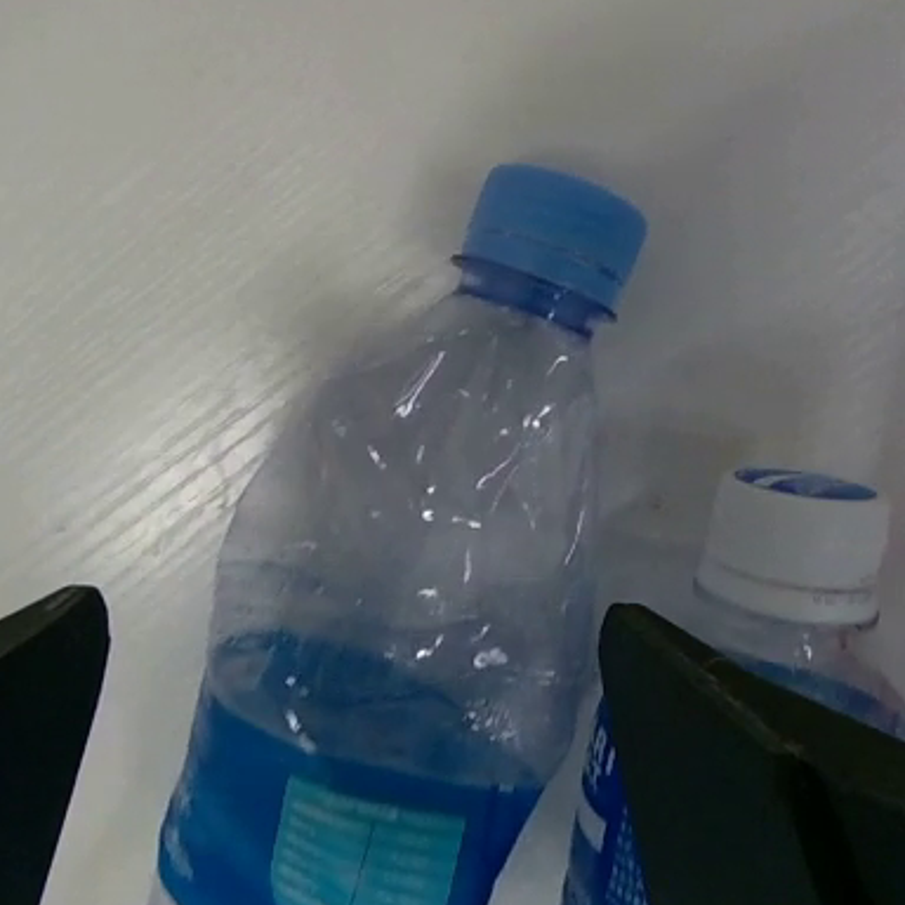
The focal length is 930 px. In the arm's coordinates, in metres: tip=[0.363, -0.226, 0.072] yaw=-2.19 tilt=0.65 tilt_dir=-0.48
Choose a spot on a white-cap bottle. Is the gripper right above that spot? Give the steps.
White-cap bottle: pixel (781, 602)
Going straight down, the gripper lands at: (369, 566)
Offset right in the image ≈ 0.073 m
Offset up in the image ≈ -0.001 m
Image right, in the arm's axes = (cos(yaw), sin(yaw)) = (cos(-2.19), sin(-2.19)) = (-0.580, -0.814)
Image up, in the arm's axes = (-sin(yaw), cos(yaw)) = (0.814, -0.580)
Move = offset right × image right + offset up × image up = 0.073 × (-0.580, -0.814) + (-0.001) × (0.814, -0.580) = (-0.043, -0.059) m
New position = tip + move = (0.363, -0.226) + (-0.043, -0.059) = (0.320, -0.285) m
Distance to move = √((-0.043)² + (-0.059)²) = 0.073 m
Lined up (within 0.02 m)? 0.073 ≥ 0.02, so no
